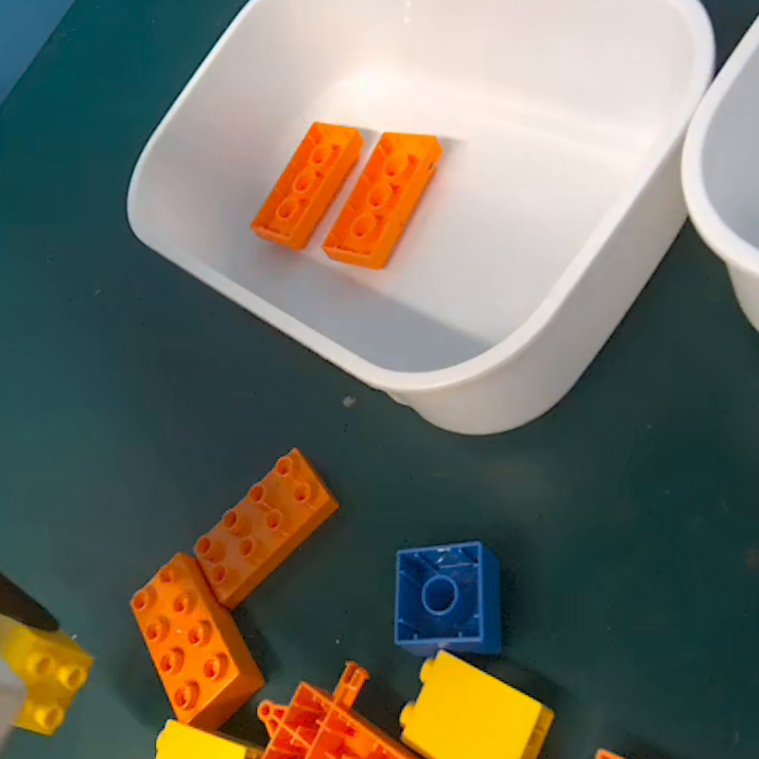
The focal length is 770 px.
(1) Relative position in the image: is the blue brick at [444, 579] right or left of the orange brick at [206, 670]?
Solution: right
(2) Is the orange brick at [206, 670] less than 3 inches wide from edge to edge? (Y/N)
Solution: Y
